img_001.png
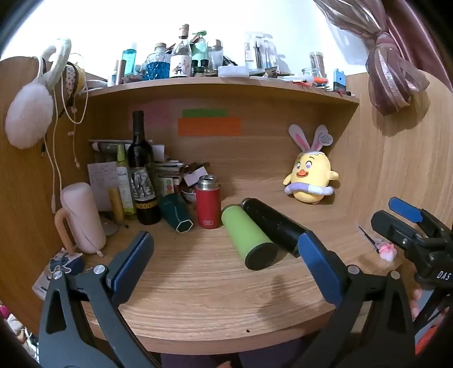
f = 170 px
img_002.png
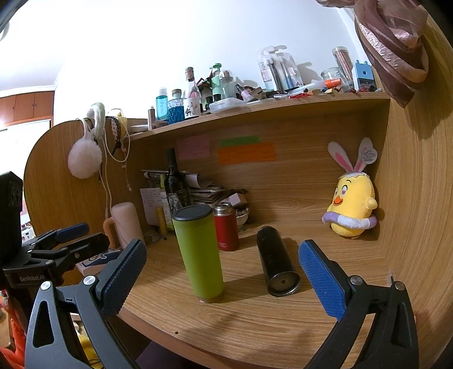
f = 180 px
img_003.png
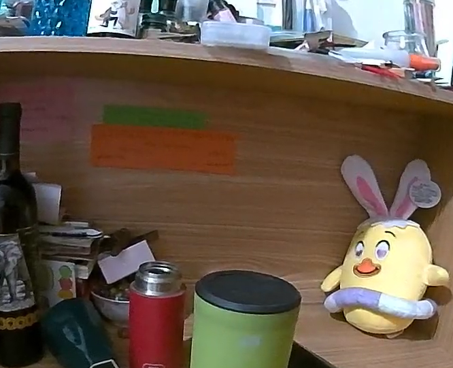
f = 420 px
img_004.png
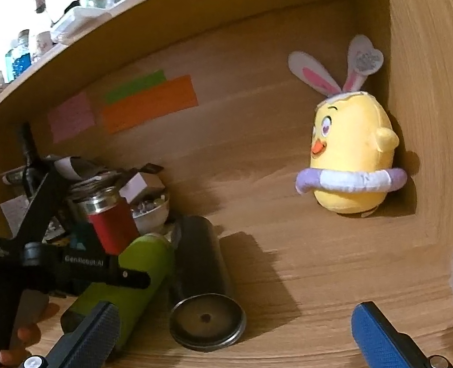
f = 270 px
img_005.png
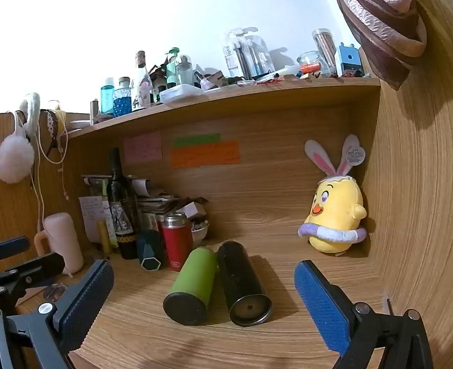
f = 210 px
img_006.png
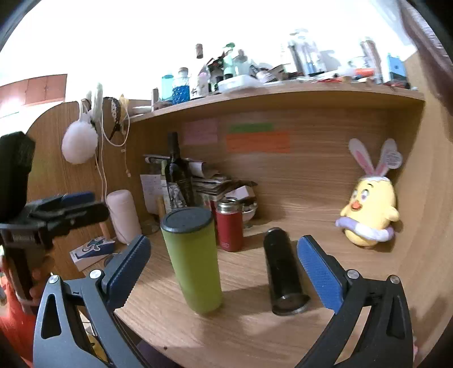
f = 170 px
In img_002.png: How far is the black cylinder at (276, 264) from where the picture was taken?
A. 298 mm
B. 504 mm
A.
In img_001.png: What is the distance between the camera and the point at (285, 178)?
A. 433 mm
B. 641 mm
B.
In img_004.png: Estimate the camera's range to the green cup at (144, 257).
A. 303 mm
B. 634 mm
A.
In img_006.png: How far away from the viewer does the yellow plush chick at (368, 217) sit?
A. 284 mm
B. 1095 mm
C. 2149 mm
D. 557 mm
A.
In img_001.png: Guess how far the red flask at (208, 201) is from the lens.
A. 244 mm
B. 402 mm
B.
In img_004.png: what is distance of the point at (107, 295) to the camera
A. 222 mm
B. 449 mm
A.
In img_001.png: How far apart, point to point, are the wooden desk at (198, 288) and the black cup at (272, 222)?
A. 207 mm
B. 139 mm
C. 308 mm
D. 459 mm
A.
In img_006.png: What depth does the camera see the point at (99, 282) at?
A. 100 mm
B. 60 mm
B.
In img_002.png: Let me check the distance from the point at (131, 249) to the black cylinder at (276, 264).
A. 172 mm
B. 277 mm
B.
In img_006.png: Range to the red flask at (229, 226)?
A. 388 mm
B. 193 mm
A.
